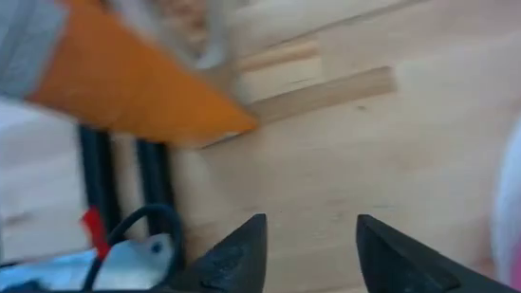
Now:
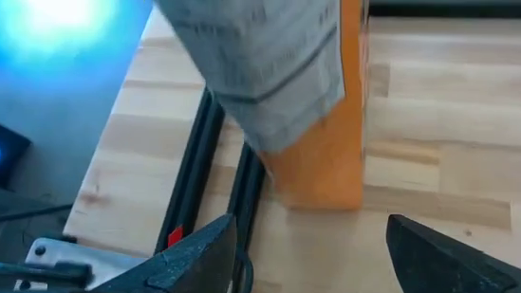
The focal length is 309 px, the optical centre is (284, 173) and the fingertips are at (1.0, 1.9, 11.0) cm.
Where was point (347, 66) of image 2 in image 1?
out of view
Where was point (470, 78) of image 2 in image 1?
out of view
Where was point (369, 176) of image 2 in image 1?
[258, 91]
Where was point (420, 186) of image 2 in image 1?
[307, 81]
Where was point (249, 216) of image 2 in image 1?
[160, 175]
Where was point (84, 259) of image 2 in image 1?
[34, 274]
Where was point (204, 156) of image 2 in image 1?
[99, 143]
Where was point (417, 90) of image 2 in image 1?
out of view
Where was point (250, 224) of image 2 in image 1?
[165, 181]
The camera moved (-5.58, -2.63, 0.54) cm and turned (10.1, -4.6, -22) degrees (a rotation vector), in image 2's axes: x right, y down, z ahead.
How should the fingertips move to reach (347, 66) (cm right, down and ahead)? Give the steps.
In image 1: out of view, so can't triangulate
Depth ~ 13.9 cm
Right of the camera = (x - centre x) * depth / focal length = (347 - 284) * 13.9 / 309 = 2.8 cm
Down from the camera = (y - centre y) * depth / focal length = (66 - 173) * 13.9 / 309 = -4.8 cm
Offset = (right, down, depth) - fingertips = (2.8, -4.8, 13.9) - (1.0, 1.9, 11.0) = (1.8, -6.7, 2.9) cm
Between the fingers? no
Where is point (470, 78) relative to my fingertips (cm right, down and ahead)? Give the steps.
In image 1: out of view, so can't triangulate
Depth ~ 28.2 cm
Right of the camera ~ 17.2 cm
Down from the camera ~ -8.8 cm
Offset = (right, down, depth) - fingertips = (17.2, -8.8, 28.2) - (1.0, 1.9, 11.0) = (16.2, -10.7, 17.2) cm
Between the fingers? no
